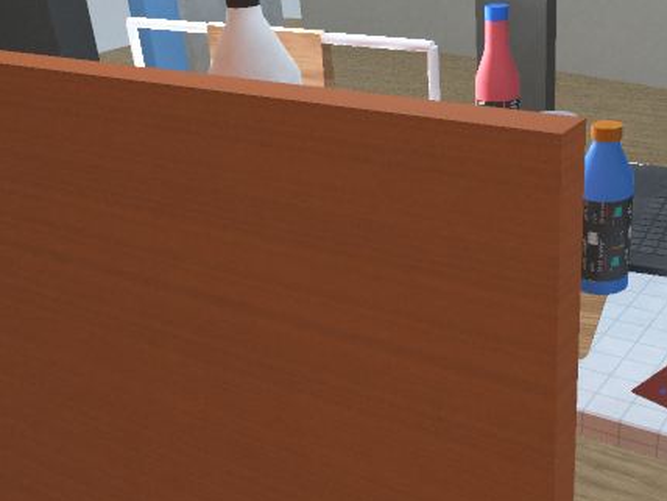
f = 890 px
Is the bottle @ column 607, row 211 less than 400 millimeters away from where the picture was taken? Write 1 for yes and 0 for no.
0
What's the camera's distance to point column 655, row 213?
~1034 millimeters
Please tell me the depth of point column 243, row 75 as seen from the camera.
~824 millimeters
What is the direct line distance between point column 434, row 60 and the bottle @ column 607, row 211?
~379 millimeters
